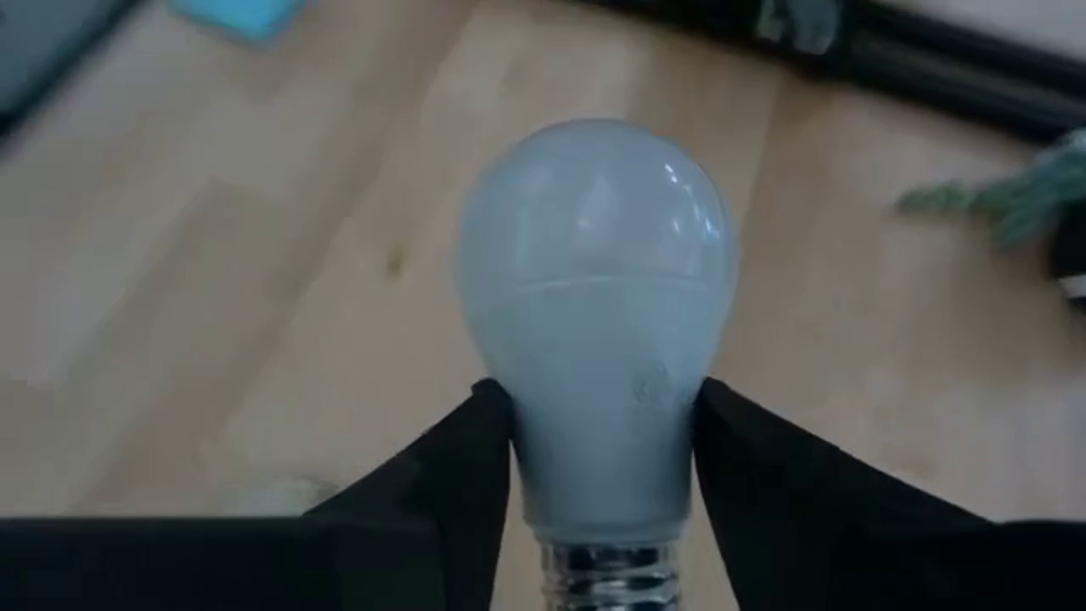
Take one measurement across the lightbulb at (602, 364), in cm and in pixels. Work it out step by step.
Real size: about 4.1 cm
Endpoints: (486, 364), (710, 364)
Size in the image = 710 - 486 = 224 px
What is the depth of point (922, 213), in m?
0.34
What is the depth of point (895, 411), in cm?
28.8
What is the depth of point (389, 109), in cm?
34.5
